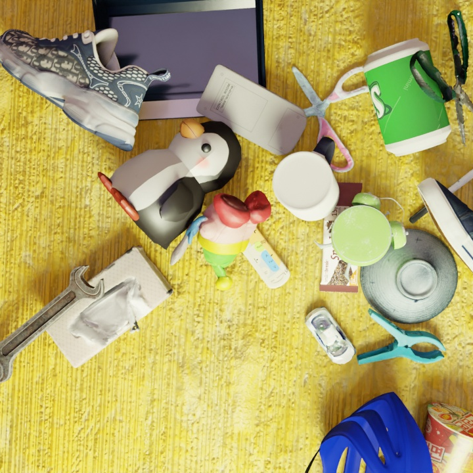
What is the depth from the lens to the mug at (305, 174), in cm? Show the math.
Edges: (322, 138), (322, 219)
True span parallel to the image plane: about 11.0 cm
Span in pixels = 219 - 138 = 81 px
Focal length: about 600 px
Depth = focal length * true span / span in pixels = 600 * 11.0 / 81 = 81.5 cm
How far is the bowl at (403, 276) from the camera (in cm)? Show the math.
Edges: (375, 310), (448, 248)
True span parallel to the image plane: about 13.2 cm
Span in pixels = sqrt((448 - 375)^2 + (310 - 248)^2) = 96 px
Depth = focal length * true span / span in pixels = 600 * 13.2 / 96 = 82.5 cm
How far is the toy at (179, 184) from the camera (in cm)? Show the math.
Edges: (129, 216), (227, 125)
True span parallel to the image plane: about 18.5 cm
Span in pixels = sqrt((227 - 129)^2 + (216 - 125)^2) = 134 px
Depth = focal length * true span / span in pixels = 600 * 18.5 / 134 = 82.8 cm
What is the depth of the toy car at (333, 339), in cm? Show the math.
Edges: (311, 310), (349, 362)
True span parallel to the image plane: about 9.0 cm
Span in pixels = sqrt((349 - 311)^2 + (362 - 310)^2) = 64 px
Depth = focal length * true span / span in pixels = 600 * 9.0 / 64 = 84.4 cm
